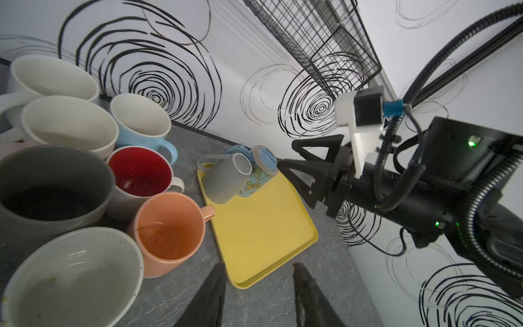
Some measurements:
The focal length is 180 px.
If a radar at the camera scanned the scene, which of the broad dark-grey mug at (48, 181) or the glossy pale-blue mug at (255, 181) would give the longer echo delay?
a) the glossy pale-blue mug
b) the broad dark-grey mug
a

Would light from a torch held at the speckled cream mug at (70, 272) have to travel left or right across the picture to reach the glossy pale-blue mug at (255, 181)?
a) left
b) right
b

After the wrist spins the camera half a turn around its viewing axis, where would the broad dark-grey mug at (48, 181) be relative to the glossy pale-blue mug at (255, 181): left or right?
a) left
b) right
b

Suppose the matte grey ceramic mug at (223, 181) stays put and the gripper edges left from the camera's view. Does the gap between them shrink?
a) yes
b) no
a

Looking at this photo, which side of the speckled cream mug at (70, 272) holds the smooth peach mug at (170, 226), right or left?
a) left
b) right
b

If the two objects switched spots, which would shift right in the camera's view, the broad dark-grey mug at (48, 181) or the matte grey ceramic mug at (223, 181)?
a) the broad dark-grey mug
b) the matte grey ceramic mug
a

